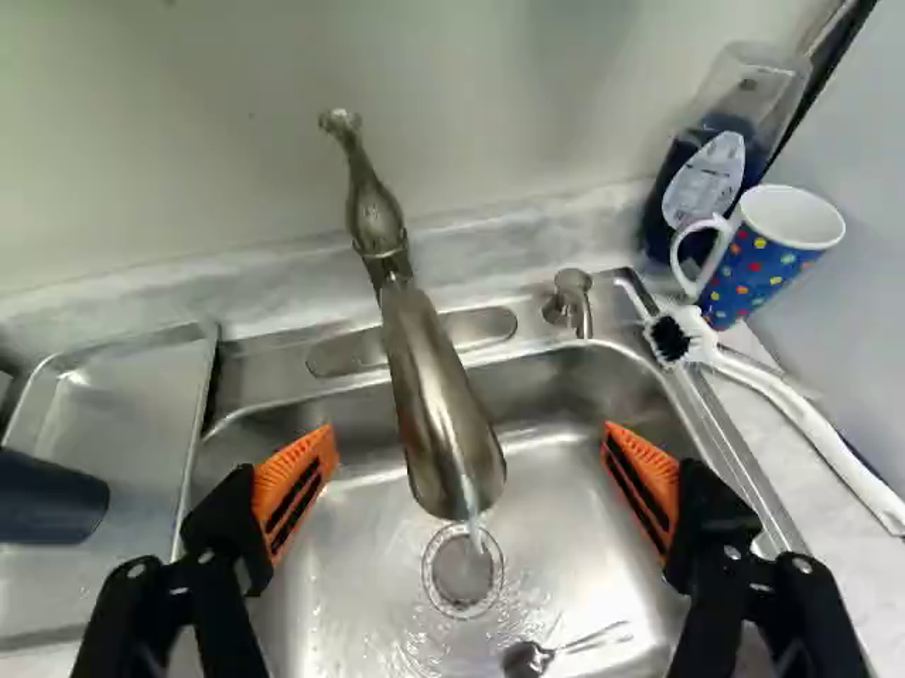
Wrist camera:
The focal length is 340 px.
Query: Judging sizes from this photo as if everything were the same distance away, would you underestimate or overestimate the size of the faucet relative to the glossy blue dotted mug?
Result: overestimate
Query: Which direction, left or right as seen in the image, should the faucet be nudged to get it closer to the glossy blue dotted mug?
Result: right
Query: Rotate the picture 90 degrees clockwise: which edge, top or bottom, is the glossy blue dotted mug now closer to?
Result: bottom
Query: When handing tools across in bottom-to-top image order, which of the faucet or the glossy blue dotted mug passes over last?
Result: the glossy blue dotted mug
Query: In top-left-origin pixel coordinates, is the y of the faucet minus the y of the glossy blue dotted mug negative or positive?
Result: positive
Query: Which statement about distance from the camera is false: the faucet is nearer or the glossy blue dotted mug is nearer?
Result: the glossy blue dotted mug is nearer
